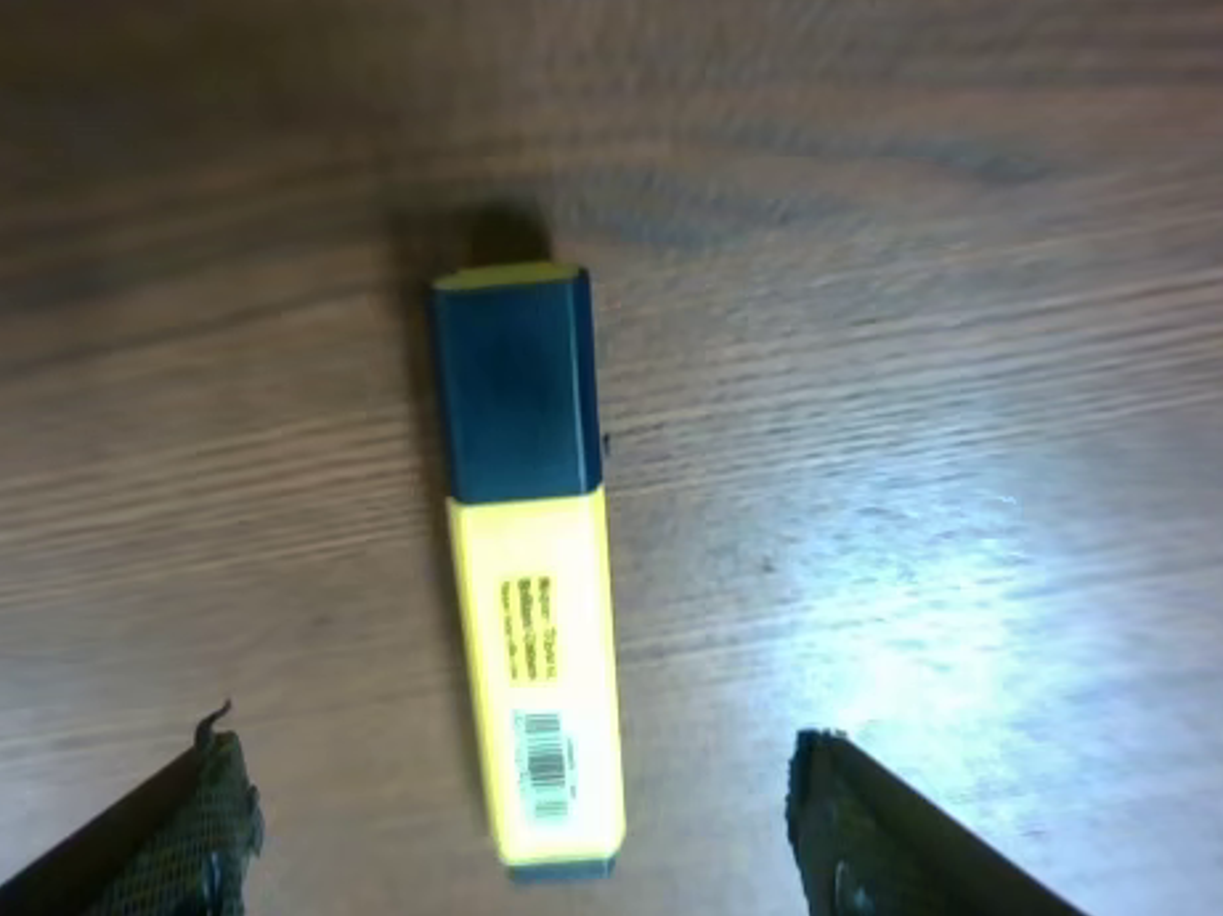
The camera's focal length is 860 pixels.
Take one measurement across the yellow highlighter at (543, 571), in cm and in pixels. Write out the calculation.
Actual span ≈ 2.5 cm
Opposite edges: (457, 578), (608, 566)
Span in pixels = √((608 − 457)² + (578 − 566)²) = 151 px
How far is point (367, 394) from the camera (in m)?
0.146
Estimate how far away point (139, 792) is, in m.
0.076
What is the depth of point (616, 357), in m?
0.145
